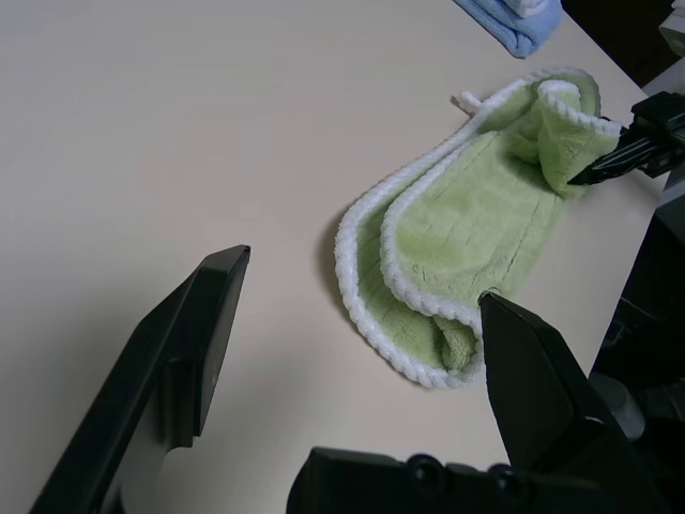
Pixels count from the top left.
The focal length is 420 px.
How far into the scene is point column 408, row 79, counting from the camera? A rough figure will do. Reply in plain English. Maybe 36 cm.
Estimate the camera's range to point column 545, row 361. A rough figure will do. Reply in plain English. Roughly 9 cm from the viewpoint.
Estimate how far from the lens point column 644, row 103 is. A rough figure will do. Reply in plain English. The camera is 36 cm from point column 644, row 103.
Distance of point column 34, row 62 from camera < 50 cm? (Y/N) Y
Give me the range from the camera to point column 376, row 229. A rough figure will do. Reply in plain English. 25 cm or so.
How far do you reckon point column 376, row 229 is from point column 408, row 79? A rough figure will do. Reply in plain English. About 18 cm, straight-line.
